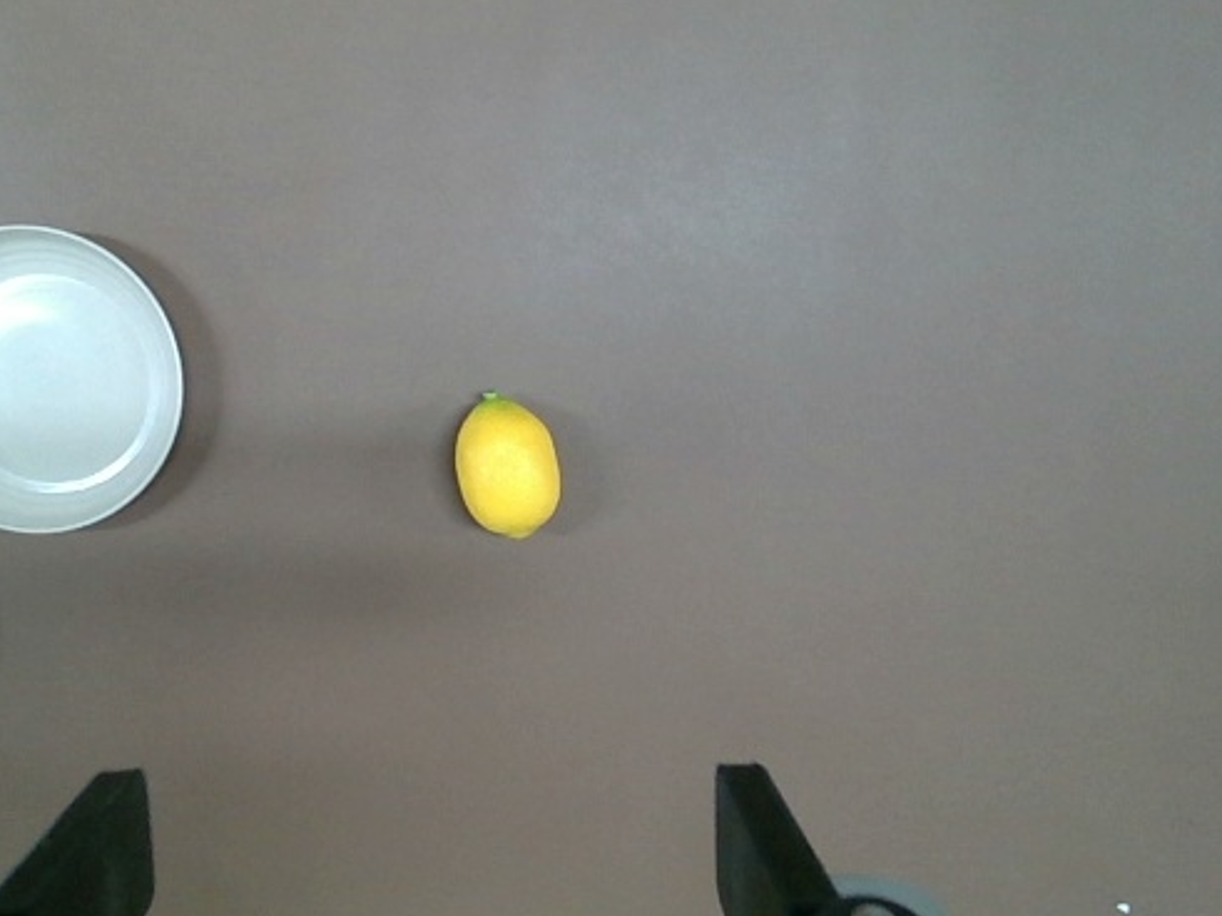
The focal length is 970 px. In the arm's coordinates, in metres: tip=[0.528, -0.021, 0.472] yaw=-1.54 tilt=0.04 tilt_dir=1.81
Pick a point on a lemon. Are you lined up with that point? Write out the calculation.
Lemon: at (508, 464)
Going straight down, the gripper lands at: (499, 442)
Offset right in the image ≈ 0.006 m
Offset up in the image ≈ -0.012 m
Image right, in the arm's axes = (cos(yaw), sin(yaw)) = (cos(-1.54), sin(-1.54)) = (0.031, -1.000)
Image up, in the arm's axes = (-sin(yaw), cos(yaw)) = (1.000, 0.031)
Move = offset right × image right + offset up × image up = 0.006 × (0.031, -1.000) + (-0.012) × (1.000, 0.031) = (-0.012, -0.006) m
New position = tip + move = (0.528, -0.021) + (-0.012, -0.006) = (0.516, -0.027) m
Distance to move = √((-0.012)² + (-0.006)²) = 0.013 m
Lined up (within 0.02 m)? 0.013 < 0.02, so yes
